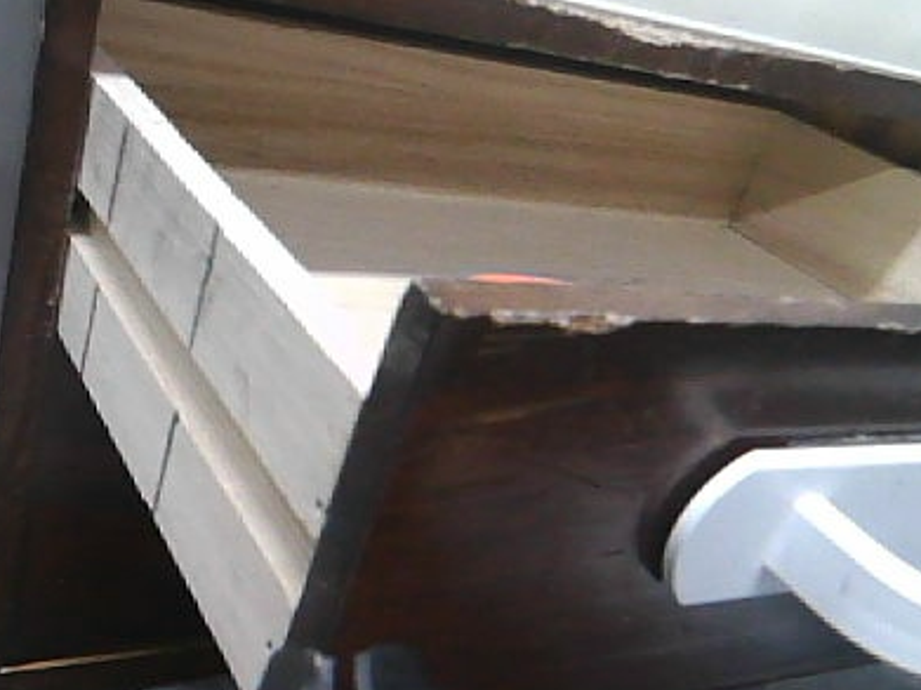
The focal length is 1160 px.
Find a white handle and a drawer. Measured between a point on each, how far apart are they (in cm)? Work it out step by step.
White handle: at (766, 528), depth ≈ 18.4 cm
Drawer: at (418, 319), depth ≈ 14.0 cm
Difference in the image plane ≈ 6.5 cm
Depth difference = 18.4 - 14.0 = 4.4 cm
Straight-line distance = sqrt(difference in the image plane^2 + depth difference^2) = sqrt(6.5^2 + 4.4^2) = 7.8 cm
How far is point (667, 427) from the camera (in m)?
0.166
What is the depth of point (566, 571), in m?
0.174
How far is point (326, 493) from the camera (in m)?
0.159
